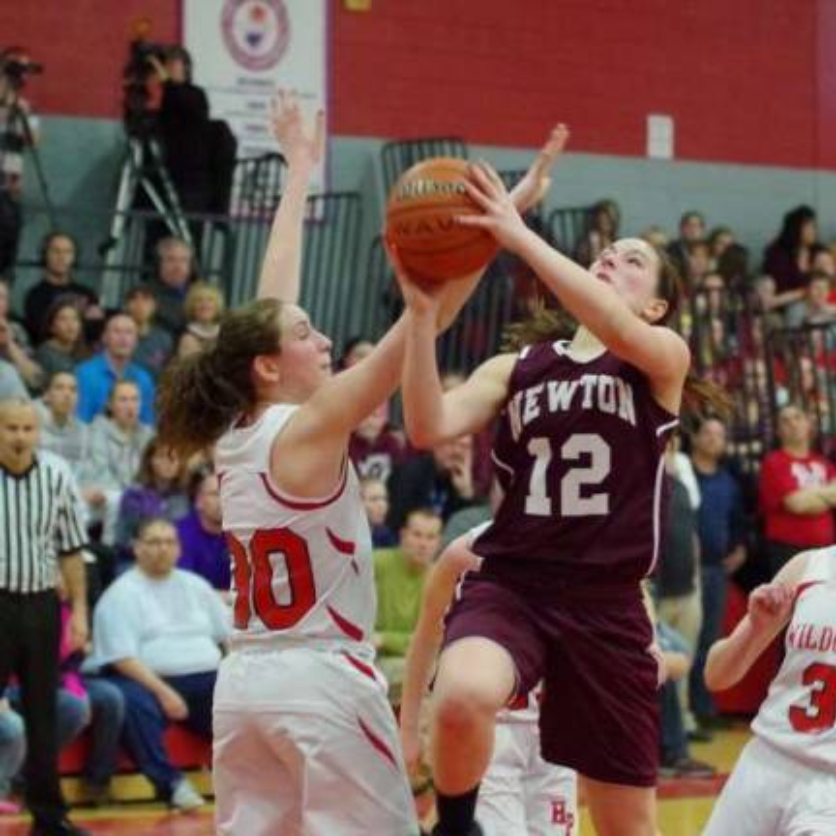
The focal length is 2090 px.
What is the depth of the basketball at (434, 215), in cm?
459.8
